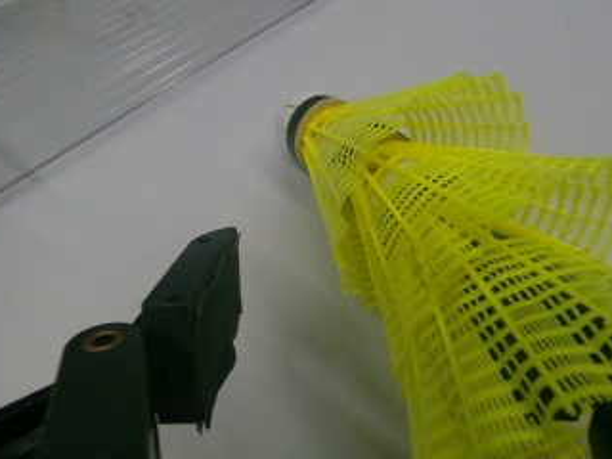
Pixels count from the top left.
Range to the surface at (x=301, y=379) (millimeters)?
Estimated at 113 millimeters.
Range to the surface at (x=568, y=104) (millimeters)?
Estimated at 169 millimeters.
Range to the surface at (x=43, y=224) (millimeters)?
Estimated at 154 millimeters.
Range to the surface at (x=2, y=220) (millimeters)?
Estimated at 156 millimeters.
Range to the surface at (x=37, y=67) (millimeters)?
Estimated at 216 millimeters.
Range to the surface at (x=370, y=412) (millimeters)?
Estimated at 106 millimeters.
